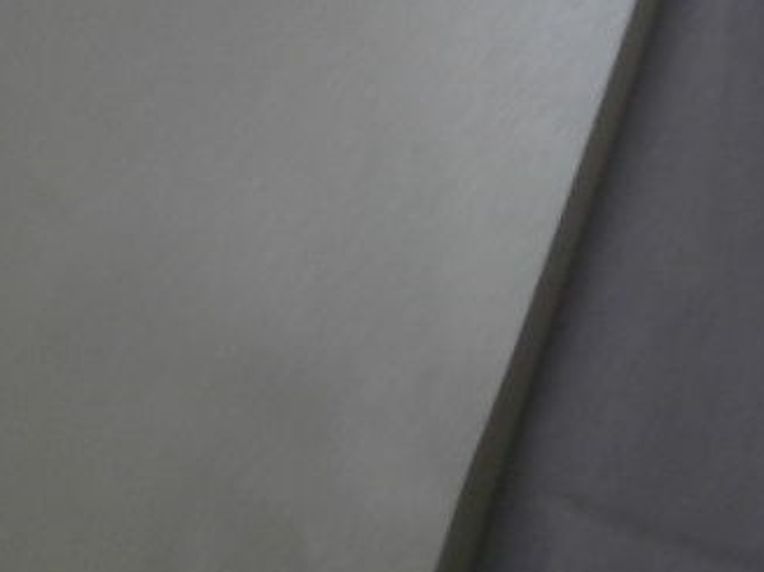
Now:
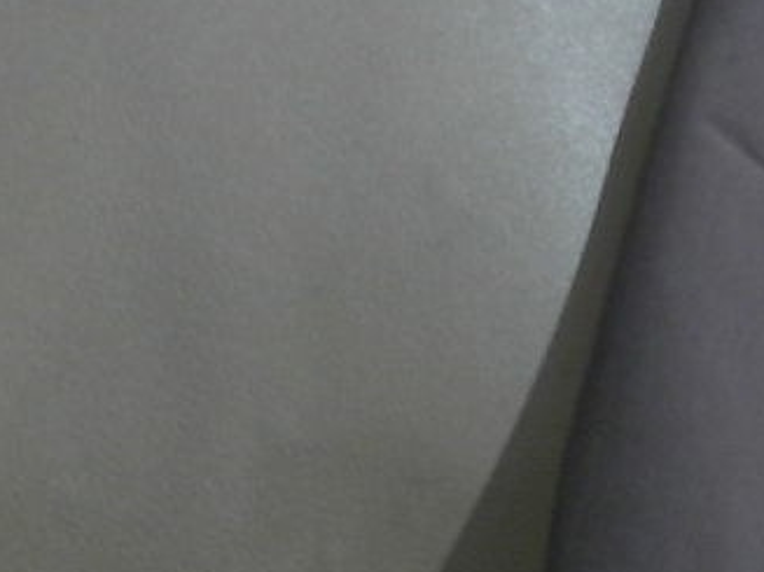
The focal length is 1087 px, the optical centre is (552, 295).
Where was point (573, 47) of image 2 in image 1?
[429, 429]
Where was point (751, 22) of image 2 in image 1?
[587, 379]
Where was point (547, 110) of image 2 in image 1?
[406, 487]
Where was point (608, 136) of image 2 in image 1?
[460, 500]
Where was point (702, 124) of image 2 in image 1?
[543, 476]
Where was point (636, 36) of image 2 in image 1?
[485, 408]
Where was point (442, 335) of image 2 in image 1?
out of view
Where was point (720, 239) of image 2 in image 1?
out of view
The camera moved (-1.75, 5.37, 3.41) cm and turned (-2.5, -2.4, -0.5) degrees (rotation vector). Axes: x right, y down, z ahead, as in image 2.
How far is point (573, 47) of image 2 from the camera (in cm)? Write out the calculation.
In image 1: (429, 429)
Lens distortion: small
Corrected for the turn = (429, 429) rotated by (2.5, 2.4, 0.5) degrees = (474, 380)
Disparity in y = 380 - 47 = 333 px
Pixels from centre = 380 - 295 = 85 px
Depth = (focal length * move down - pixels from centre * move ahead) / disparity = (1087 * 5.37 - 85 * 3.41) / 333 = (5837.19 - 289.85) / 333 = 5547.34 / 333 = 16.7 cm
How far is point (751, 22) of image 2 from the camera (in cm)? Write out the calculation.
In image 1: (587, 379)
Lens distortion: small
Corrected for the turn = (587, 379) rotated by (2.5, 2.4, 0.5) degrees = (632, 332)
Disparity in y = 332 - 22 = 310 px
Pixels from centre = 332 - 295 = 37 px
Depth = (focal length * move down - pixels from centre * move ahead) / disparity = (1087 * 5.37 - 37 * 3.41) / 310 = (5837.19 - 126.17) / 310 = 5711.02 / 310 = 18.4 cm
